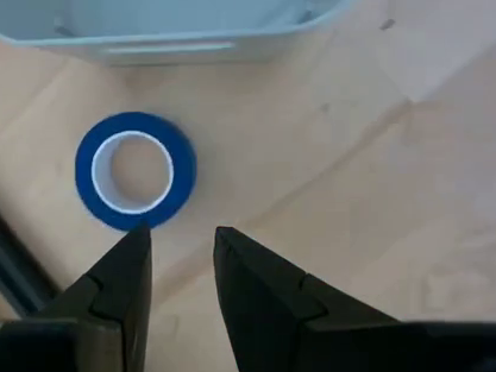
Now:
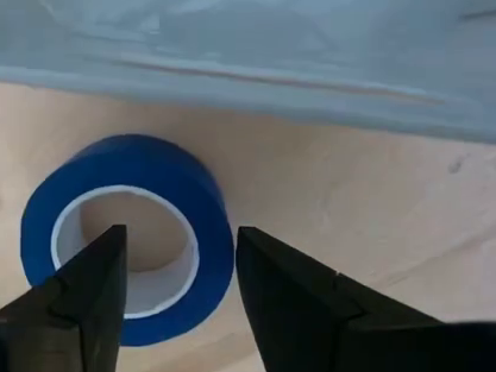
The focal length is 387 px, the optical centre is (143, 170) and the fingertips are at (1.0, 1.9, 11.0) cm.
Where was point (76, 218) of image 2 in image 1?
[106, 158]
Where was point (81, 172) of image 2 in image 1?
[106, 126]
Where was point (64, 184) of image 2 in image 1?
[96, 134]
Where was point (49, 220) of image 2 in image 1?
[89, 157]
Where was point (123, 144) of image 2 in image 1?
[129, 113]
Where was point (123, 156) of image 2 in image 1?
[129, 116]
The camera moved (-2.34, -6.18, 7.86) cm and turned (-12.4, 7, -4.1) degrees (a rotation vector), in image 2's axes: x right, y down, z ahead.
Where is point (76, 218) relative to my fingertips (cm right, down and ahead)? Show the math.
In image 1: (106, 158)
Lens distortion: small
Without the rotation = (106, 158) rotated by (12.4, -7, 4.1) degrees = (59, 67)
Disparity in y = 67 − 218 = -151 px
Pixels from centre = 67 − 170 = -103 px
Depth = (focal length × move down − pixels from centre × move ahead) ÷ disparity = (387 × (-6.18) − (-103) × 7.86) ÷ (-151) = (-2391.66 − (-809.58)) ÷ (-151) = -1582.08 ÷ (-151) = 10.5 cm
Right of the camera = (x − centre x) × depth ÷ focal length = (76 − 143) × 10.5 ÷ 387 = -1.8 cm
Down from the camera = (y − centre y) × depth ÷ focal length = (218 − 170) × 10.5 ÷ 387 = 1.3 cm
Offset = (right, down, depth) − fingertips = (-1.8, 1.3, 10.5) − (1.0, 1.9, 11.0) = (-2.8, -0.6, -0.5) cm
Between the fingers? maybe
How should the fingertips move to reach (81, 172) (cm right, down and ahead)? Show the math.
In image 1: (106, 126)
Lens distortion: small
Without the rotation = (106, 126) rotated by (12.4, -7, 4.1) degrees = (61, 31)
Disparity in y = 31 − 172 = -141 px
Pixels from centre = 31 − 170 = -139 px
Depth = (focal length × move down − pixels from centre × move ahead) ÷ disparity = (387 × (-6.18) − (-139) × 7.86) ÷ (-141) = (-2391.66 − (-1092.54)) ÷ (-141) = -1299.12 ÷ (-141) = 9.2 cm
Right of the camera = (x − centre x) × depth ÷ focal length = (81 − 143) × 9.2 ÷ 387 = -1.5 cm
Down from the camera = (y − centre y) × depth ÷ focal length = (172 − 170) × 9.2 ÷ 387 = 0.0 cm
Offset = (right, down, depth) − fingertips = (-1.5, 0.0, 9.2) − (1.0, 1.9, 11.0) = (-2.5, -1.9, -1.8) cm
Between the fingers? no
